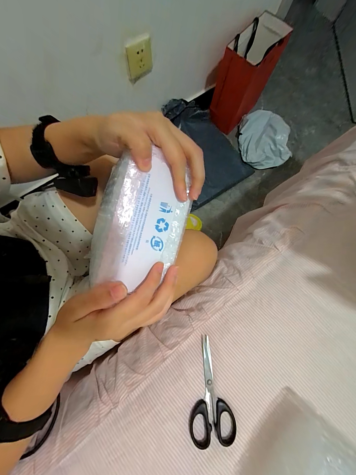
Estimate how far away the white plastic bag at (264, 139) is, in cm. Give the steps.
Opposite edges: (264, 110), (264, 169)
Physical size parallel to the image plane: about 30.0 cm
Apparent size = 169 - 110 = 59 px
Focal length: about 190 px
Distance = focal length * physical size / apparent size = 190 * 30.0 / 59 = 96.6 cm
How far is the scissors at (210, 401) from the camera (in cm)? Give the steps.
Opposite edges: (206, 335), (220, 444)
Physical size parallel to the image plane: about 16.4 cm
Apparent size = sqrt((220 - 206)^2 + (444 - 335)^2) = 110 px
Distance = focal length * physical size / apparent size = 190 * 16.4 / 110 = 28.3 cm
